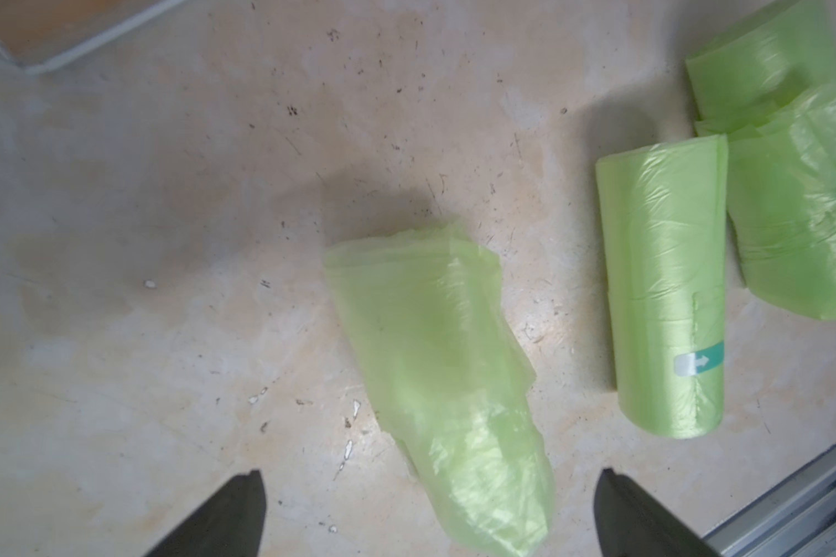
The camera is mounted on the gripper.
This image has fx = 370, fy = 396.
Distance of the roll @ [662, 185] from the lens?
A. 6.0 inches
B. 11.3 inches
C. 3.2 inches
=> A. 6.0 inches
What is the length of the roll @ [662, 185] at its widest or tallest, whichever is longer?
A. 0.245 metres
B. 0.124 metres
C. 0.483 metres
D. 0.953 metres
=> B. 0.124 metres
